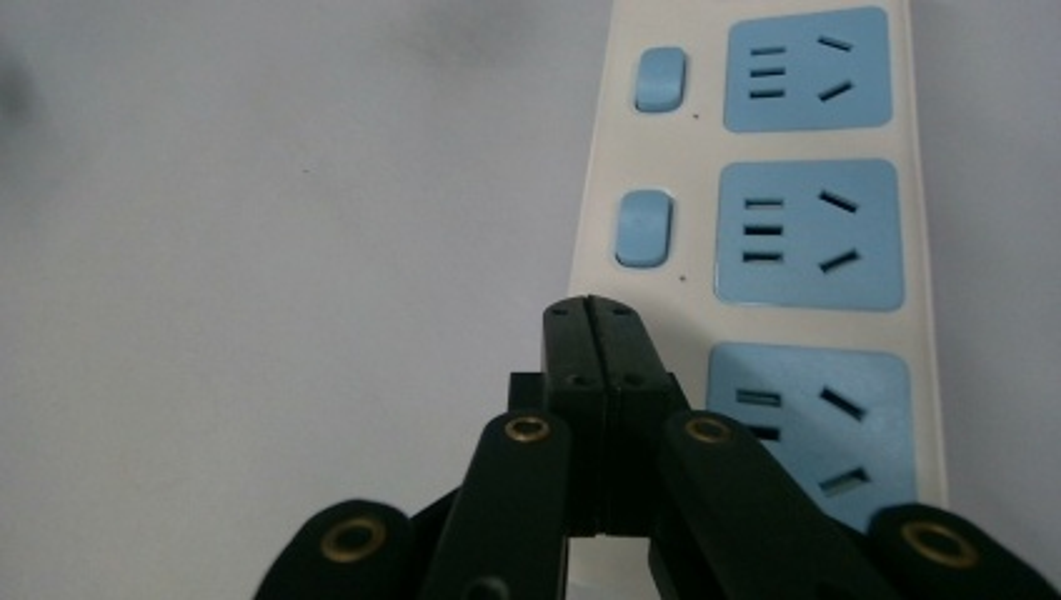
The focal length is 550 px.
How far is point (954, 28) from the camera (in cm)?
14.8
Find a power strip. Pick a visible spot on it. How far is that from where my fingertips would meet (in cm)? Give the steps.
Where the fingertips would meet: at (572, 331), depth ~ 11.2 cm
Power strip: at (754, 233), depth ~ 11.6 cm
Ahead = object depth - fingertip depth = 11.6 - 11.2 = 0.4 cm
Right of the fingertips ~ 3.9 cm
Down from the fingertips ~ -2.1 cm
Total distance = sqrt(ahead**2 + right**2 + down**2) = sqrt(0.4**2 + 3.9**2 + (-2.1)**2) = 4.4 cm
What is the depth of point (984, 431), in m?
0.114
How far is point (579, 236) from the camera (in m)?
0.127
